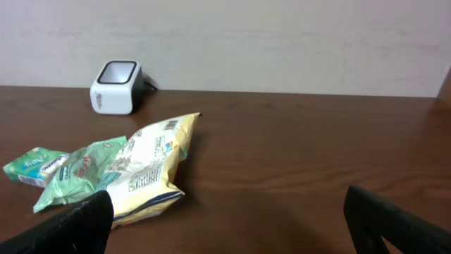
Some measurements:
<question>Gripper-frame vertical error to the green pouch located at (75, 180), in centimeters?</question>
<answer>Down 10 centimeters.</answer>
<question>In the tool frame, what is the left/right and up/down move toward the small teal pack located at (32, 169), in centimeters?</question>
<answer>Left 26 centimeters, down 11 centimeters.</answer>
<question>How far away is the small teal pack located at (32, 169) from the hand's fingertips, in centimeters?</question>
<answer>34 centimeters.</answer>
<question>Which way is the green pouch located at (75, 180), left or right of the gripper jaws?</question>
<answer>Left.</answer>
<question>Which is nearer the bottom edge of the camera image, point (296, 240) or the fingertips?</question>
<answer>Point (296, 240).</answer>
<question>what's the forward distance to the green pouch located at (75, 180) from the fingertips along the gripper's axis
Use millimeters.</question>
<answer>151 millimeters.</answer>
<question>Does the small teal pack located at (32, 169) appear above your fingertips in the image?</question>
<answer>Yes.</answer>
